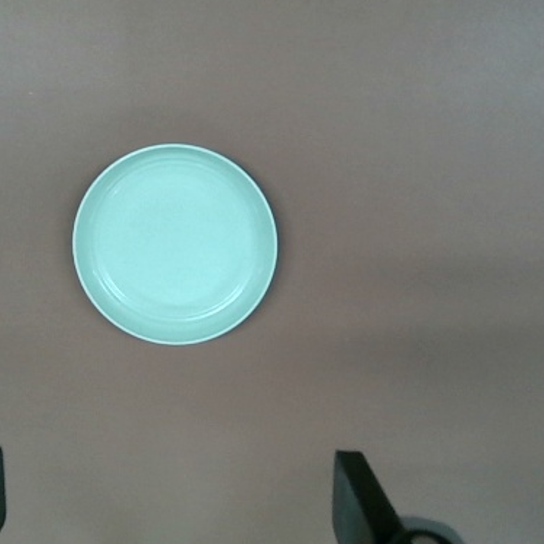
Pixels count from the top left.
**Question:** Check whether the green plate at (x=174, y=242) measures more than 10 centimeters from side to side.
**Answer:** yes

